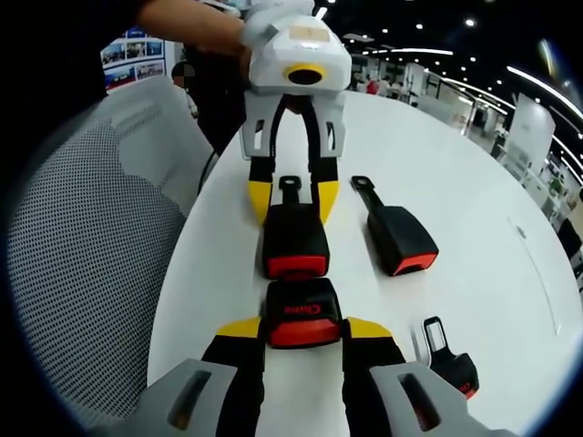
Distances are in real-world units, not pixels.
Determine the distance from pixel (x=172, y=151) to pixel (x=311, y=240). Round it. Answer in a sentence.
Measured in 3D, the distance from pixel (x=172, y=151) to pixel (x=311, y=240) is 27 centimeters.
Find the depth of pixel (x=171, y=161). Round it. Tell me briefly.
From the lens, pixel (x=171, y=161) is about 25 centimeters away.
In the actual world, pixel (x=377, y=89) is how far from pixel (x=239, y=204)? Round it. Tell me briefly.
The Euclidean distance from pixel (x=377, y=89) to pixel (x=239, y=204) measures 582 centimeters.
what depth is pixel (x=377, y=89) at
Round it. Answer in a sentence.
Seen from the camera, pixel (x=377, y=89) lies at a depth of 404 centimeters.
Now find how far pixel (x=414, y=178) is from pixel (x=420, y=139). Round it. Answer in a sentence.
The direct distance between pixel (x=420, y=139) and pixel (x=414, y=178) works out to 31 centimeters.
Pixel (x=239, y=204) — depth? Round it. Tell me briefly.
The camera sees pixel (x=239, y=204) at a depth of 23 centimeters.
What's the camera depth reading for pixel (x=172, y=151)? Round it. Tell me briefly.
Pixel (x=172, y=151) appears at a camera distance of 25 centimeters.
